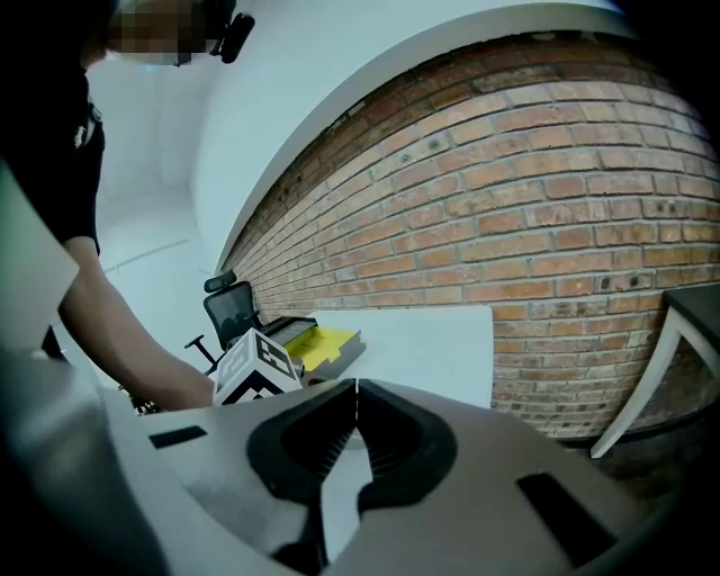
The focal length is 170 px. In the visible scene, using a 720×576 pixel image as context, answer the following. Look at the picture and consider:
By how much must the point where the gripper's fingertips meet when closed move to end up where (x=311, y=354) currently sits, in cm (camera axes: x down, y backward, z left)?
(12.1, -34.2, 13.1)

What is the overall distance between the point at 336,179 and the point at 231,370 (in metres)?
0.628

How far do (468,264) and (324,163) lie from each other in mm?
599

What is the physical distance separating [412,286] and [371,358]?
0.268 meters

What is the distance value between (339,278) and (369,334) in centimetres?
31.4

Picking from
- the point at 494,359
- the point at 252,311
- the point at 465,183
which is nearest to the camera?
the point at 465,183

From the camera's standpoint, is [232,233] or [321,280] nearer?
[321,280]

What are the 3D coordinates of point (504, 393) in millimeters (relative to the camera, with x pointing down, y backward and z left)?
(353, -437, -505)

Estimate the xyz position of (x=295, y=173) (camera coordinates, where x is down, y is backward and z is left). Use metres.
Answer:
(-0.527, -0.636, 0.289)

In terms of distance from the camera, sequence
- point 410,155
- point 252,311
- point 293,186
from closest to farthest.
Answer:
point 410,155, point 293,186, point 252,311

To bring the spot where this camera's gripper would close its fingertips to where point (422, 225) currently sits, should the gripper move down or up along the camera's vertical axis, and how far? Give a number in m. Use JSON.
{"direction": "up", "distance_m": 0.240}

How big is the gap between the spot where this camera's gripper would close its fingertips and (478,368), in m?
0.255

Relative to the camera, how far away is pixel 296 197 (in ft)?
2.252

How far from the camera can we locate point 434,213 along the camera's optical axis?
407 millimetres

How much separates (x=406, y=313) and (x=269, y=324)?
52.4 cm

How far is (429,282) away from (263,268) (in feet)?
3.758

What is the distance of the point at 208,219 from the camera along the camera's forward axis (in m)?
1.354

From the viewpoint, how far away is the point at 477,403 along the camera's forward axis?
18.3cm

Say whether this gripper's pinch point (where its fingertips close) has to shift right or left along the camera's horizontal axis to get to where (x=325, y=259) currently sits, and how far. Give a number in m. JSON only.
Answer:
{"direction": "left", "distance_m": 0.144}

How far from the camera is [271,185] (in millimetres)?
677

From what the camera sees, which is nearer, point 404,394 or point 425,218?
point 404,394

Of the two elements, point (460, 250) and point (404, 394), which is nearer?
point (404, 394)

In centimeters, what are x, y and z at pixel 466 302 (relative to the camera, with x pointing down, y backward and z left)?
(2.7, -43.9, -30.2)

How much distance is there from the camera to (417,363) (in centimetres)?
30.8

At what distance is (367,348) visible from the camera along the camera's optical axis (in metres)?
0.421

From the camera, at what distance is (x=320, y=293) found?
831mm

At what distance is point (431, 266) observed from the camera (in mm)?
467
